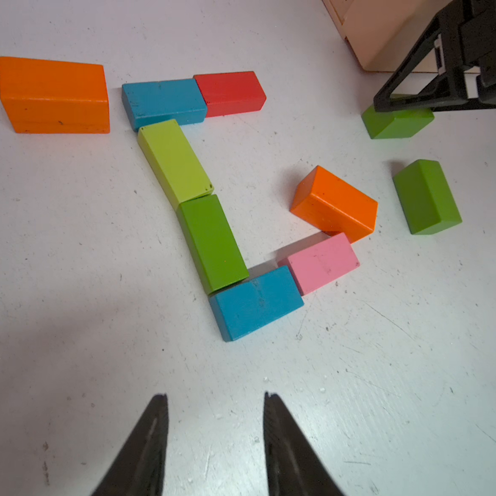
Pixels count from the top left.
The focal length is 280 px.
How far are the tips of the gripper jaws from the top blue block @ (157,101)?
0.198 m
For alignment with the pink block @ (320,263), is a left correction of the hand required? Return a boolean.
False
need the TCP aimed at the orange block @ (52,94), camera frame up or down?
Up
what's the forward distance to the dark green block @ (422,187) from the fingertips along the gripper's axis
0.195 m
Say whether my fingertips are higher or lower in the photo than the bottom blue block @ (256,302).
Lower
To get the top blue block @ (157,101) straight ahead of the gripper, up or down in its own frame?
Up
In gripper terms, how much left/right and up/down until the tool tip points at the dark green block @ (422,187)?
0.192 m to the right / 0.018 m up
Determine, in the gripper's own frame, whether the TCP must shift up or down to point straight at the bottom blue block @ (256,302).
Down
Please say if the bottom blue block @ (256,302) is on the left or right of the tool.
Right
